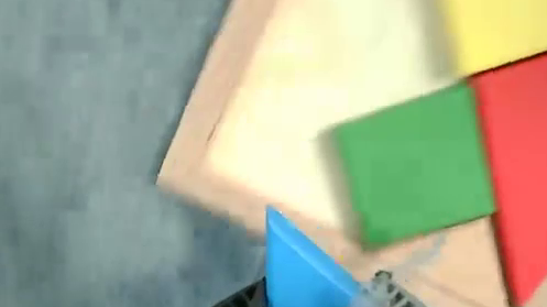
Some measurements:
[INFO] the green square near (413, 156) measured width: 3.6 cm.
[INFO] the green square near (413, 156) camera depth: 13.0 cm.
